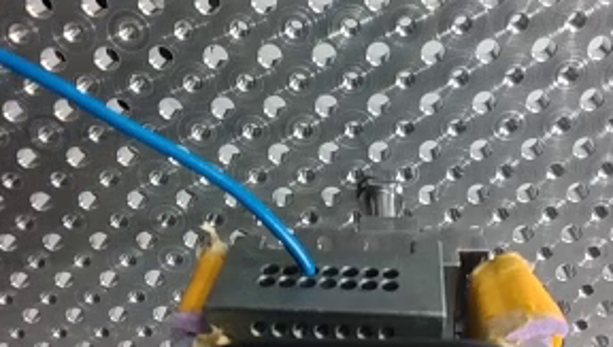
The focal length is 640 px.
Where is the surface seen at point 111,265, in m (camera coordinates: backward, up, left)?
(-0.288, -0.040, 0.085)

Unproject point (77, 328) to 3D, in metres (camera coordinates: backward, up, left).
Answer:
(-0.306, -0.072, 0.105)

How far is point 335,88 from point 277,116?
2.5 cm

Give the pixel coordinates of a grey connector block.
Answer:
[328,290]

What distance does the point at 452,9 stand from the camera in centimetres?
22.4

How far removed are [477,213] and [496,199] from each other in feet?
0.033

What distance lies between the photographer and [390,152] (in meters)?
0.251

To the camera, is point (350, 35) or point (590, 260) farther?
point (590, 260)

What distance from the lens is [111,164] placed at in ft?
0.868

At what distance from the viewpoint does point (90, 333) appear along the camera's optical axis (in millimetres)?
307

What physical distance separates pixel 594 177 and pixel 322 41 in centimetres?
12.1

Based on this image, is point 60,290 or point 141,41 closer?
point 141,41

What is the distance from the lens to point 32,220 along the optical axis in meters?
0.281

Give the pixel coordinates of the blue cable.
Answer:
(113,116)

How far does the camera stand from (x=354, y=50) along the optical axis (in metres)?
0.234

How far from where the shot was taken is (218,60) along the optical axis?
240 millimetres

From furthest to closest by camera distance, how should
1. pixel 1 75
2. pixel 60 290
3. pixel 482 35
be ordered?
pixel 60 290 → pixel 1 75 → pixel 482 35

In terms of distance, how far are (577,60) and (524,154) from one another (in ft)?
0.134

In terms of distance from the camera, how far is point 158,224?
0.276 meters
